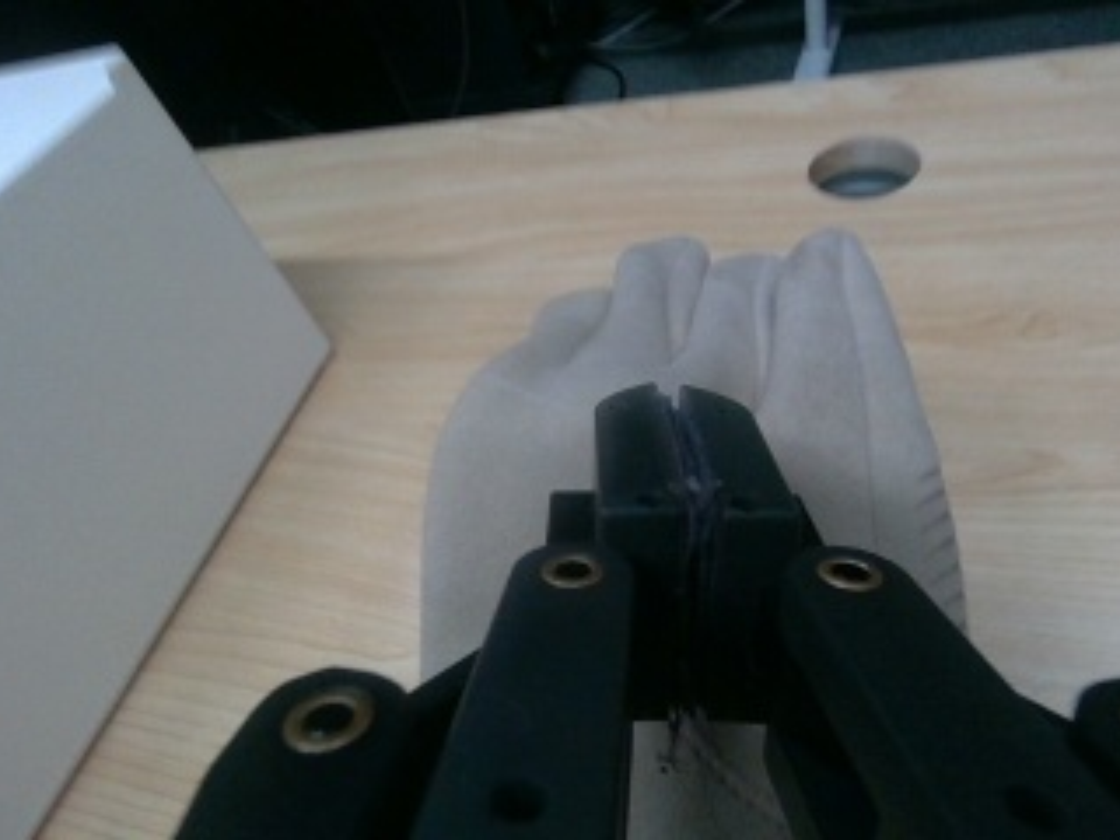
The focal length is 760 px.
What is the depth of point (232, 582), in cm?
29.1
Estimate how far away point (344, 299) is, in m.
0.394
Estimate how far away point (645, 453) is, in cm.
9.5
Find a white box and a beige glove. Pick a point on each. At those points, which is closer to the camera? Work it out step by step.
White box: pixel (89, 348), depth ~ 25.1 cm
Beige glove: pixel (757, 327), depth ~ 21.1 cm
Comparison: 21.1 < 25.1
Closer: beige glove
